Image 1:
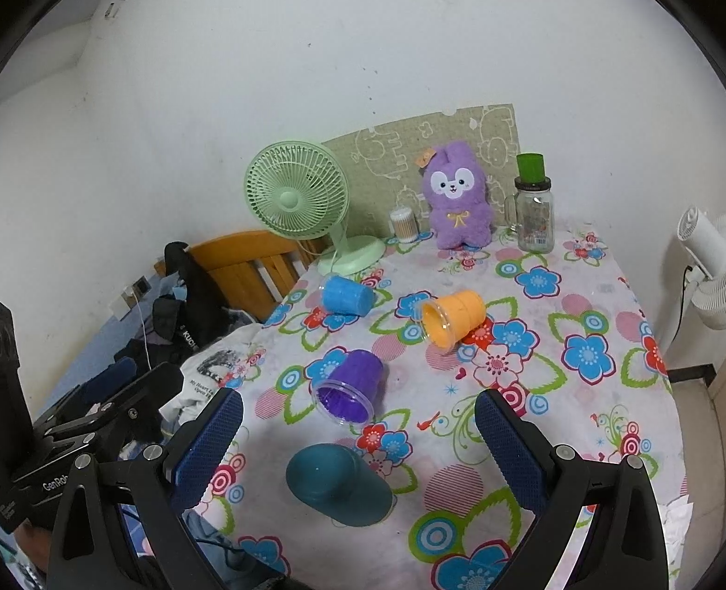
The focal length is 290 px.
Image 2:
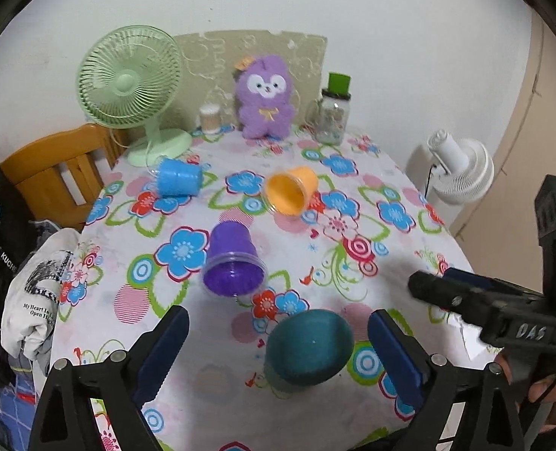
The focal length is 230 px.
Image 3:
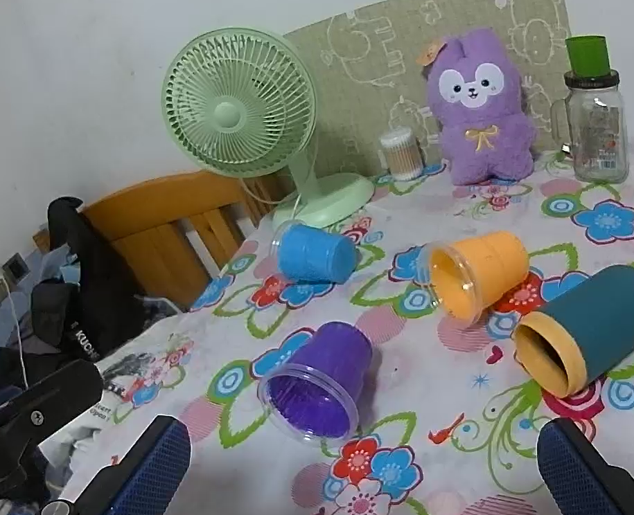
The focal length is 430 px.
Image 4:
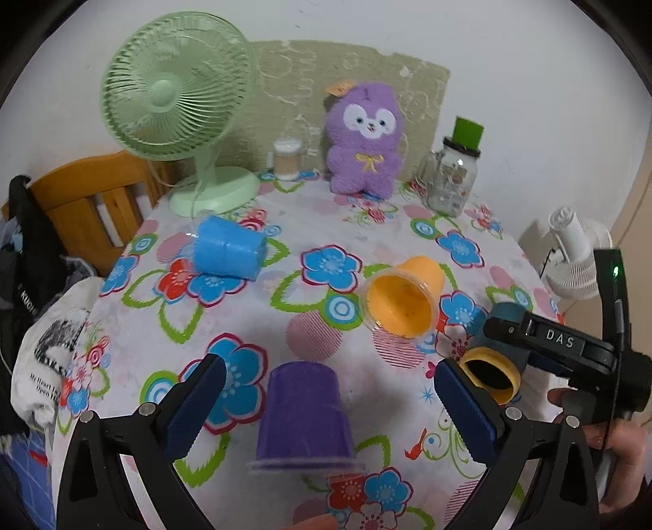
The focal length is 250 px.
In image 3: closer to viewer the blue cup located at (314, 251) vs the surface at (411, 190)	The blue cup located at (314, 251)
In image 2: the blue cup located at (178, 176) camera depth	35 cm
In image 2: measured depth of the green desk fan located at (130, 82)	29 cm
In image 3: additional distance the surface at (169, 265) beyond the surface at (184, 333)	51 cm
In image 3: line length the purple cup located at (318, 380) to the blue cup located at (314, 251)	22 cm
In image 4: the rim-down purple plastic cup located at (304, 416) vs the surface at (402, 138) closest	The rim-down purple plastic cup located at (304, 416)
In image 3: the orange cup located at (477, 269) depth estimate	32 cm
